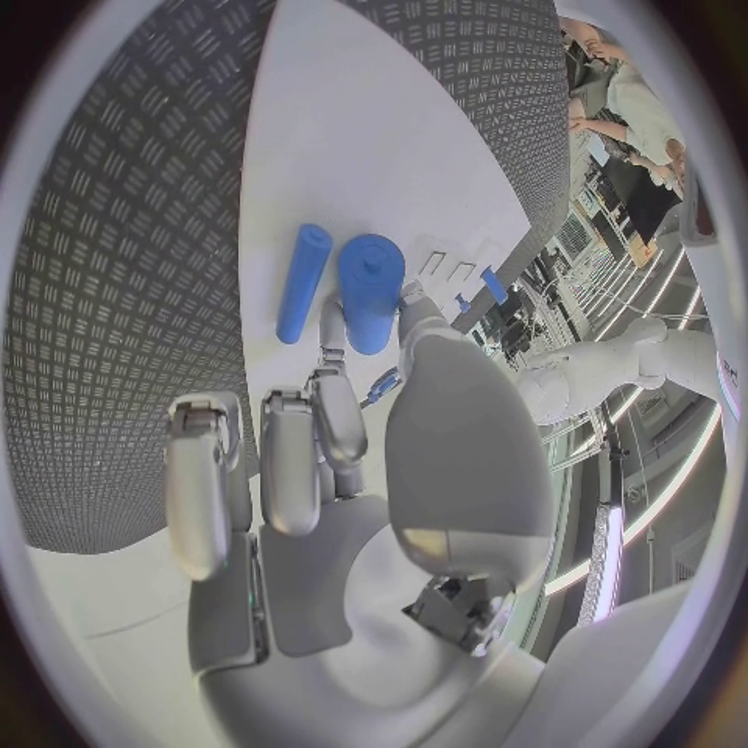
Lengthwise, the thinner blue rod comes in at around 0.049 metres.
